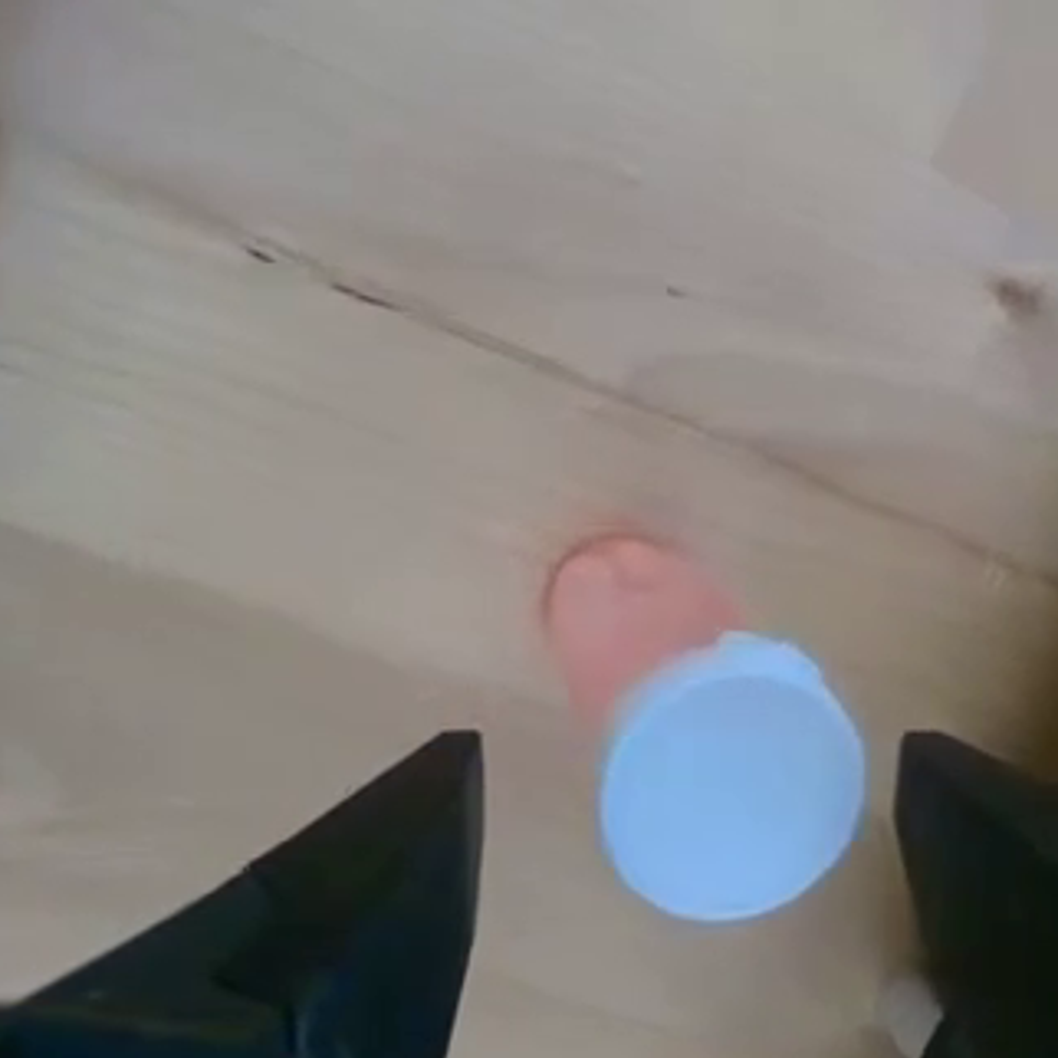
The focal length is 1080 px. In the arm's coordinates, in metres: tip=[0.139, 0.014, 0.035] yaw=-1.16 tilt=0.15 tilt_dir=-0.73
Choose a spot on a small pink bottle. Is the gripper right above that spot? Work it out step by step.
Small pink bottle: at (708, 763)
Going straight down, the gripper lands at: (717, 766)
Offset right in the image ≈ -0.002 m
Offset up in the image ≈ 0.003 m
Image right, in the arm's axes = (cos(yaw), sin(yaw)) = (cos(-1.16), sin(-1.16)) = (0.399, -0.917)
Image up, in the arm's axes = (-sin(yaw), cos(yaw)) = (0.917, 0.399)
Move = offset right × image right + offset up × image up = -0.002 × (0.399, -0.917) + 0.003 × (0.917, 0.399) = (0.002, 0.003) m
Goal = tip + move = (0.139, 0.014) + (0.002, 0.003) = (0.141, 0.017) m
Distance to move = √(0.002² + 0.003²) = 0.004 m
Lined up (within 0.02 m)? 0.004 < 0.02, so yes
